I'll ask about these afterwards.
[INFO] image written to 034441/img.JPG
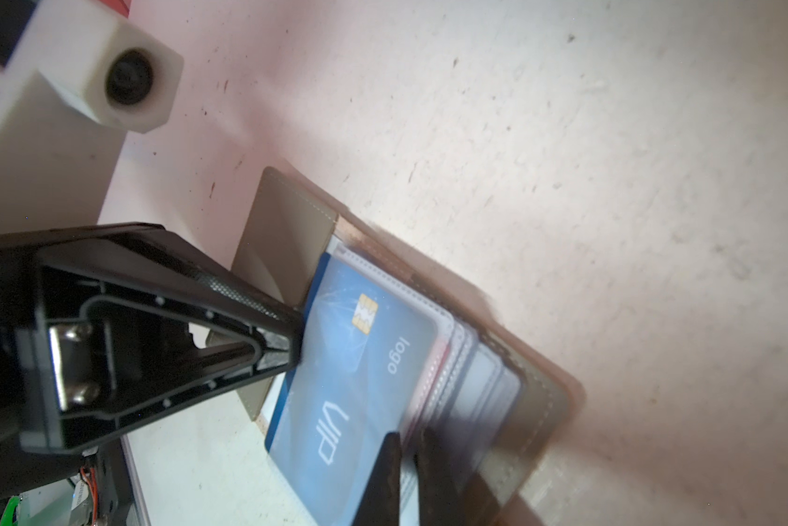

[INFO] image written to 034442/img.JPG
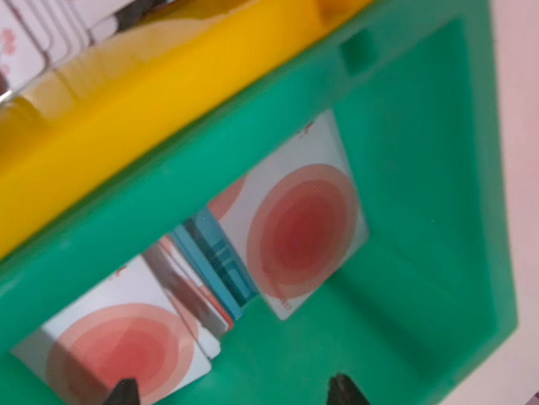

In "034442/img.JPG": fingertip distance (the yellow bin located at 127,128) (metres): 0.07
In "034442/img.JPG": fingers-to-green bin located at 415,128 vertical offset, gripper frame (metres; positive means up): +0.05
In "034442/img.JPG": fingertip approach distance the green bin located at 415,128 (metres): 0.04
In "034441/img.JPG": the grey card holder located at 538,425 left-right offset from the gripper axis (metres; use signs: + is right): +0.03
